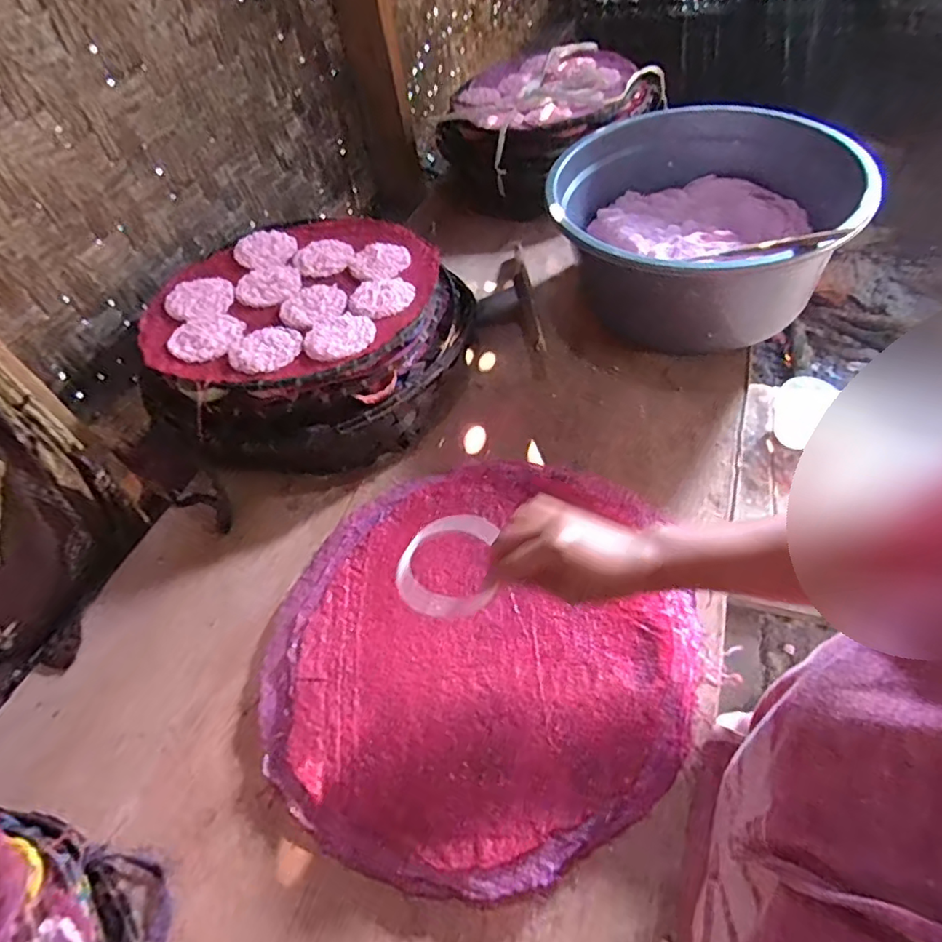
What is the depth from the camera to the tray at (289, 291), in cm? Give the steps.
Edge pixels: (139, 328), (439, 278)
Physical span parallel to the image plane ≈ 39.4 cm
Span in the image = √((439 − 139)² + (328 − 278)²) = 304 px
Focal length ≈ 570 px
Depth = focal length × physical span / span in the image = 570 × 39.4 / 304 = 73.9 cm
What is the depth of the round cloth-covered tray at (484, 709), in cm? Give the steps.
Edge pixels: (259, 675), (708, 675)
Physical span parallel to the image plane ≈ 42.8 cm
Span in the image = 708 − 259 = 449 px
Depth = focal length × physical span / span in the image = 570 × 42.8 / 449 = 54.3 cm
